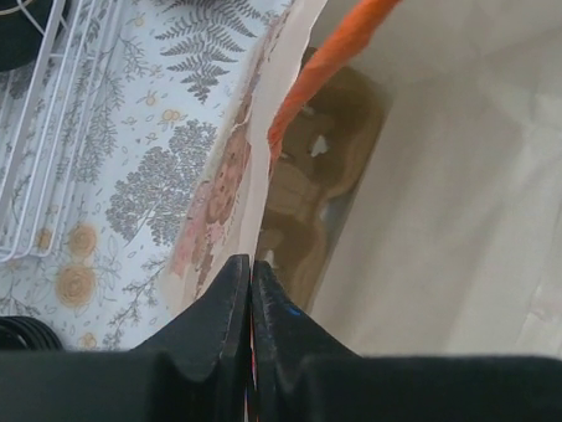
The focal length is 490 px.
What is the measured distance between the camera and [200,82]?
460 millimetres

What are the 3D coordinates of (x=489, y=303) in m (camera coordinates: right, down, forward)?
(0.135, 0.060, 0.321)

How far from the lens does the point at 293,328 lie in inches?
3.55

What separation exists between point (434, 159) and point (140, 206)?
0.256m

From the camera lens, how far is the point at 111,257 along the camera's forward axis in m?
0.434

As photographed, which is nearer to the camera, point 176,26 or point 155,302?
point 155,302

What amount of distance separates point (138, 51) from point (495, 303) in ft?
1.267

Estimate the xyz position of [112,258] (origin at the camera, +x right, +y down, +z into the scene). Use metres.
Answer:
(-0.153, 0.043, 0.433)

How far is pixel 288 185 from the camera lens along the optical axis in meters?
0.386

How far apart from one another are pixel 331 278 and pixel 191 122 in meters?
0.197

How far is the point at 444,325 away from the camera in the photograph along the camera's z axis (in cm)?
33.3

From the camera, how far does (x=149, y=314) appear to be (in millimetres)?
420

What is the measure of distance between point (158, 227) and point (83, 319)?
105 mm

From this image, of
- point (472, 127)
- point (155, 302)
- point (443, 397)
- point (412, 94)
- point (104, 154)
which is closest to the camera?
point (443, 397)

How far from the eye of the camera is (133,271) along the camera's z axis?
0.429 meters

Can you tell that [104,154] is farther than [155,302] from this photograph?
Yes

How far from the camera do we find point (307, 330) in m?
0.089

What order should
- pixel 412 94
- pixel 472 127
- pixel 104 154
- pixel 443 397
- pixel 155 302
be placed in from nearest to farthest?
1. pixel 443 397
2. pixel 472 127
3. pixel 412 94
4. pixel 155 302
5. pixel 104 154

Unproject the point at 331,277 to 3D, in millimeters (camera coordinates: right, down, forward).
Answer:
(39, 51, 381)

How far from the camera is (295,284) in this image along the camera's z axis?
38.0 centimetres

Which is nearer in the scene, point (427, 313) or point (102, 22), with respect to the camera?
point (427, 313)

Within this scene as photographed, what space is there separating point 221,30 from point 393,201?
0.243 meters

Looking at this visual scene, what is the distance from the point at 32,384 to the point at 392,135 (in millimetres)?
364
